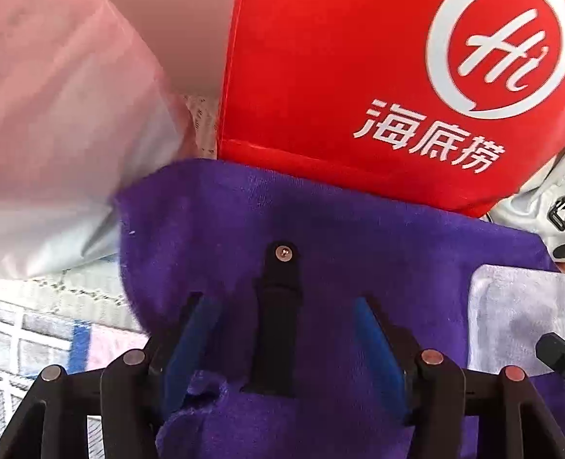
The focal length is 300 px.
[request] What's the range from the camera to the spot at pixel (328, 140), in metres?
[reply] 0.149 m
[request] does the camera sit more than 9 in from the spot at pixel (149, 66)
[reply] No
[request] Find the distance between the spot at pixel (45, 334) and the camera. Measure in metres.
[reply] 0.124 m
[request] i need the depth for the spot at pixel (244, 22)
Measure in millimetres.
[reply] 93 mm
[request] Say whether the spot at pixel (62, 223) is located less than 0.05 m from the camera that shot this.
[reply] No
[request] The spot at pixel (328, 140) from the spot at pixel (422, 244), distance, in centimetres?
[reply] 11.0 cm
